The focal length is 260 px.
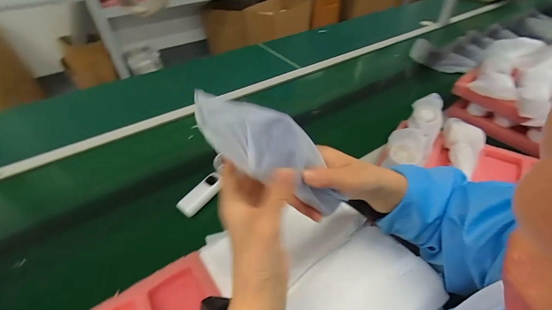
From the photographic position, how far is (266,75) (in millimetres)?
1122

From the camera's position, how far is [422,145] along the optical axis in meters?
0.50

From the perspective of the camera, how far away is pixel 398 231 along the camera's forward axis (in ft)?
1.26

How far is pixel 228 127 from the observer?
208 millimetres

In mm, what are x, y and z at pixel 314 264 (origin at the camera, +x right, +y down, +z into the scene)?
(57, 161, 386)

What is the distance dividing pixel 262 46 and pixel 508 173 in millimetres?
893

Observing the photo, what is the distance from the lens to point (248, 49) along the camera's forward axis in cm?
103.0

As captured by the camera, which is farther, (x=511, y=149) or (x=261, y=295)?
(x=511, y=149)

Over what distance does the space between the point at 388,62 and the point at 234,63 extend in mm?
586

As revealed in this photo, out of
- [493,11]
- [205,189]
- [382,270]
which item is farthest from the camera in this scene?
[493,11]

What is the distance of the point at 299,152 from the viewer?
0.815 feet

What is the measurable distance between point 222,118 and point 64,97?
2.542 ft

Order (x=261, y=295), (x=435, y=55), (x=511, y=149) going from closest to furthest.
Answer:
(x=261, y=295)
(x=511, y=149)
(x=435, y=55)

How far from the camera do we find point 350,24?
1.22 metres

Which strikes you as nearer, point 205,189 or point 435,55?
point 205,189

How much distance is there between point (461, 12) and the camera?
1243 mm

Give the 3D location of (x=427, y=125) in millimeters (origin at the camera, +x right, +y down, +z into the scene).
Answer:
(334, -64, 577)

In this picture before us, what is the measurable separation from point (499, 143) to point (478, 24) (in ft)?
3.39

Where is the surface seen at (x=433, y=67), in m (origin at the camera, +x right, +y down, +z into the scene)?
(0.541, -0.299, 0.900)

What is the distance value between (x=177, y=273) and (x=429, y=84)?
3.004 feet

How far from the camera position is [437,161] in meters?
0.58

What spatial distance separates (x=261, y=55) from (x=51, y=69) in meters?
1.68

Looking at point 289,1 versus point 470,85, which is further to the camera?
point 289,1
